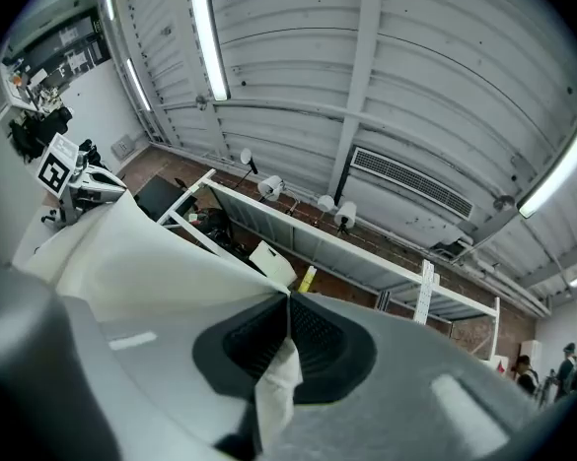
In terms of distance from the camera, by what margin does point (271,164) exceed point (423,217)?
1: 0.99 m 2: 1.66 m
1
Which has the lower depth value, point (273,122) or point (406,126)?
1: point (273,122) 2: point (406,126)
2
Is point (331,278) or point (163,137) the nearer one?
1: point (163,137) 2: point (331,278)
2
